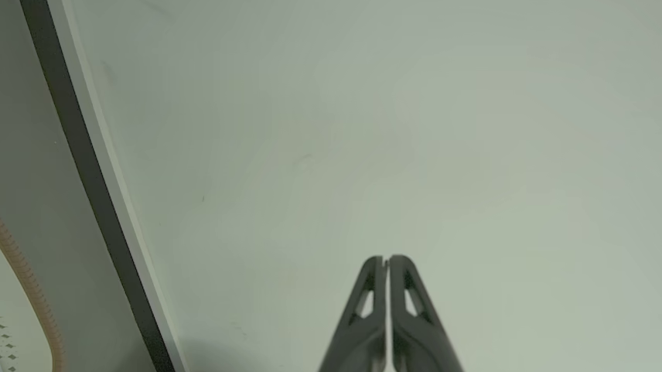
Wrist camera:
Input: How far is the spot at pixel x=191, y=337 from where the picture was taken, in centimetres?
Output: 82.9 cm.
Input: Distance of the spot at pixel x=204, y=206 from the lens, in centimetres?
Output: 66.4 cm.
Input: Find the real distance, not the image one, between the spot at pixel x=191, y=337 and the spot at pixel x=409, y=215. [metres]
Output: 0.556 m.
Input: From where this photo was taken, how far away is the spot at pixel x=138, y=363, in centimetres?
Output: 77.1 cm.
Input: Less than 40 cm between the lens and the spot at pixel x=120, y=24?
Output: No.
